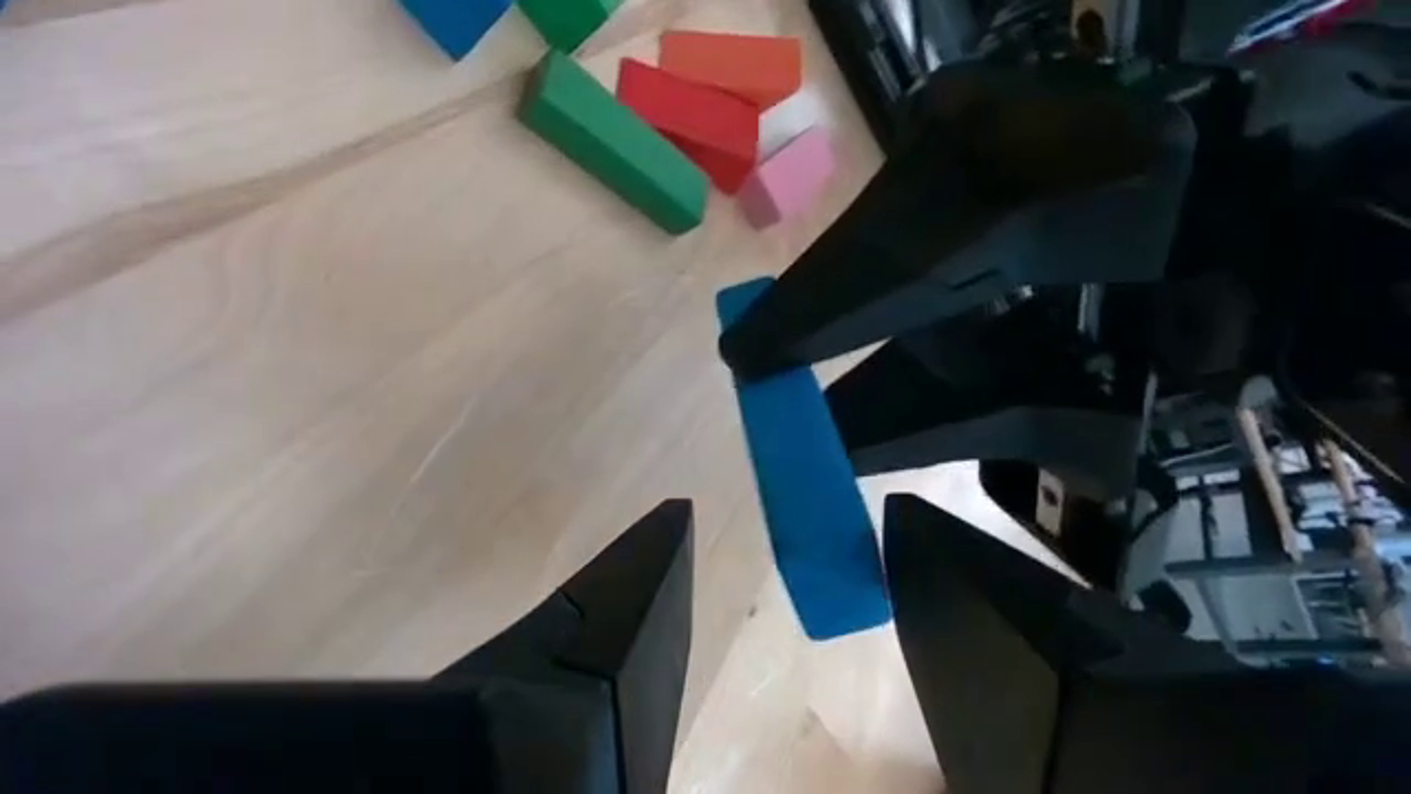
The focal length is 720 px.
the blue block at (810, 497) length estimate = 4.5cm
